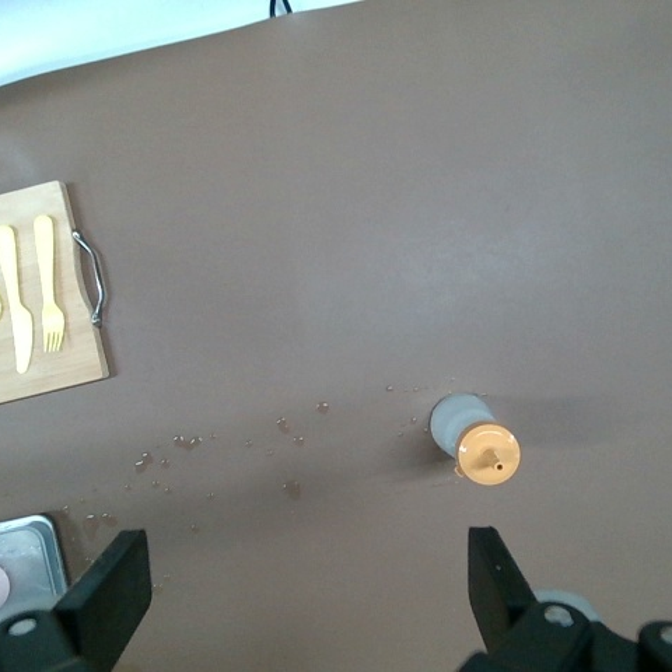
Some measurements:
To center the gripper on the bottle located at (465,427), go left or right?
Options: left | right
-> right
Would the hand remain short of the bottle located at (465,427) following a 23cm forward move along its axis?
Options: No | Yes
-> Yes
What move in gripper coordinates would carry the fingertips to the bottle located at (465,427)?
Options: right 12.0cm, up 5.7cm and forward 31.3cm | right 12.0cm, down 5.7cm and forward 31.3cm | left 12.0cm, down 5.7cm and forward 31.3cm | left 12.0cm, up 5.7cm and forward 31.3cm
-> right 12.0cm, down 5.7cm and forward 31.3cm
